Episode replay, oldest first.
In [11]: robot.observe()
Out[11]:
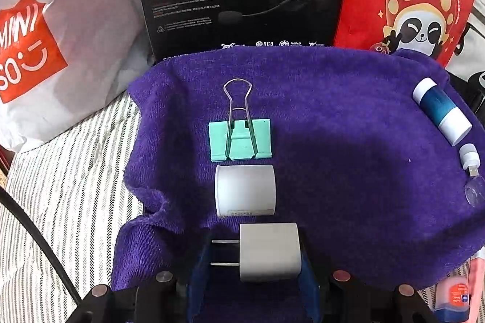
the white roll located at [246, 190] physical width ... 3cm
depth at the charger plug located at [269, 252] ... 9cm
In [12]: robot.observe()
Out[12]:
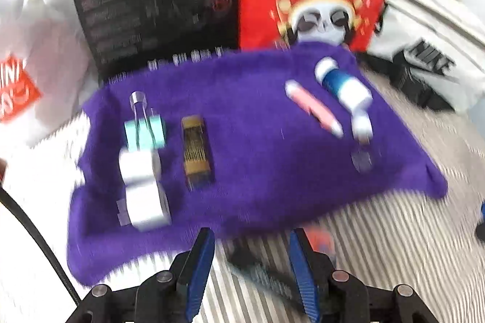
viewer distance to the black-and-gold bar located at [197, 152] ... 20cm
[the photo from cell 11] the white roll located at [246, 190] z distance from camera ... 11cm
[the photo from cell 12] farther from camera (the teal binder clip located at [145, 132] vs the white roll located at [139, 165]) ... The teal binder clip
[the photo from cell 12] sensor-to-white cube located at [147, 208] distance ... 15cm
